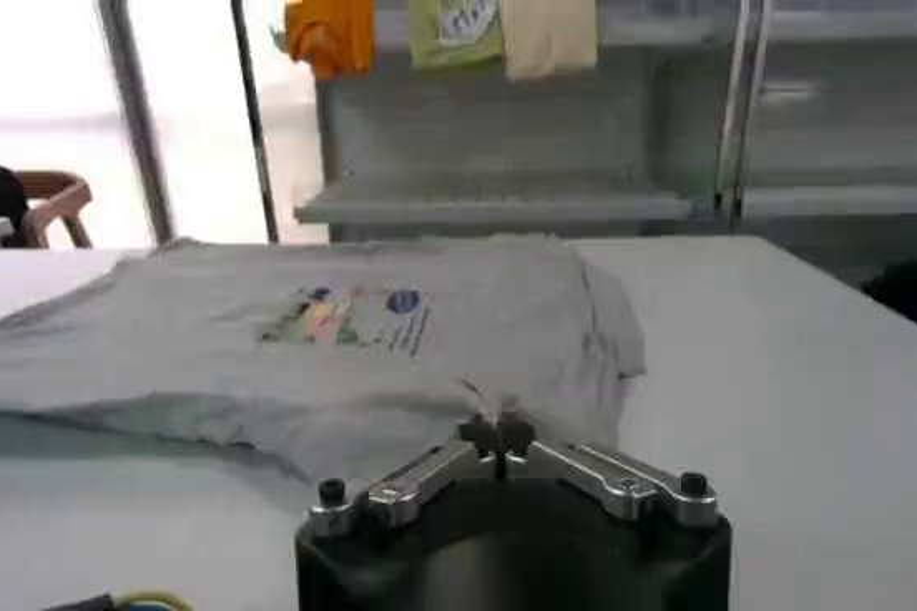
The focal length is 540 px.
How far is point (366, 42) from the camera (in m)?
1.090
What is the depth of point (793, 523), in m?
0.253
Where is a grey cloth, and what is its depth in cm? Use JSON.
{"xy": [321, 356], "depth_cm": 40.5}
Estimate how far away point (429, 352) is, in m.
0.409
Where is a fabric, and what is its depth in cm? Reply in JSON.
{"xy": [329, 25], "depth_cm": 107.2}
